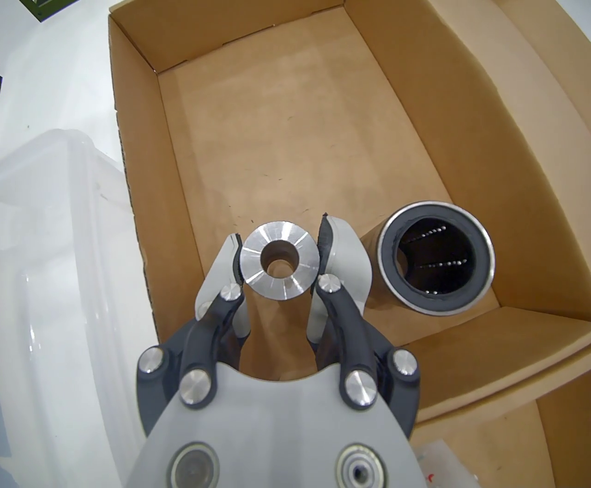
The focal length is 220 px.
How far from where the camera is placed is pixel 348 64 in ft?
0.63

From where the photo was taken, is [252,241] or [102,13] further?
[102,13]

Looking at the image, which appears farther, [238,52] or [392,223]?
[238,52]

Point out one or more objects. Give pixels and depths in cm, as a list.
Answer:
- bearing (436, 258): 12.0 cm

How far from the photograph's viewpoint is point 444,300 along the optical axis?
91 millimetres

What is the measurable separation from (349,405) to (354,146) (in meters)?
0.17

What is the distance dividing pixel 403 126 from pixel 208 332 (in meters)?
0.20

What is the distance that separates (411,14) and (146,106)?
20.8 centimetres

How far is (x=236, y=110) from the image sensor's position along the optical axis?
19.7cm

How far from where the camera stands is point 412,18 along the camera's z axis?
138 millimetres

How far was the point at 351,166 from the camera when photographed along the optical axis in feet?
0.57

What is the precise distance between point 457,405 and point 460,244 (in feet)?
0.23

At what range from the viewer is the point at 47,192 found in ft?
0.70

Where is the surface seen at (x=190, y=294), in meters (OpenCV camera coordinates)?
(-0.063, 0.040, 0.145)

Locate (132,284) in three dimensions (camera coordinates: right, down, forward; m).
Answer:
(-0.131, 0.043, 0.184)

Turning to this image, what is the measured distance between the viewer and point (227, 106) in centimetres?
19.8

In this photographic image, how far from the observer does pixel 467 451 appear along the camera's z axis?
13.2cm

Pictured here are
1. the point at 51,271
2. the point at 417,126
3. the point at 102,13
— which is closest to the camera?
the point at 417,126
